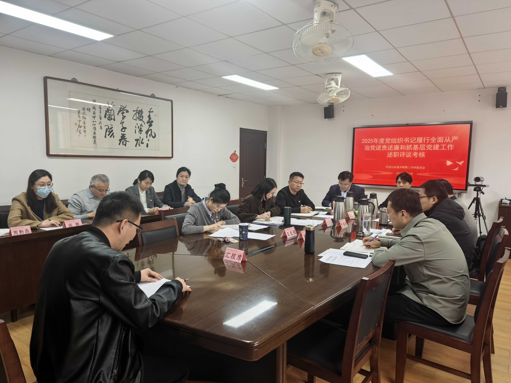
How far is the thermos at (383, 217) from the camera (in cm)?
389.0
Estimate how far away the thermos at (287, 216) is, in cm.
357.9
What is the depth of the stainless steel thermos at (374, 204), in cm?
421.1
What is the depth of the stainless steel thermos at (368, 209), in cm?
361.1
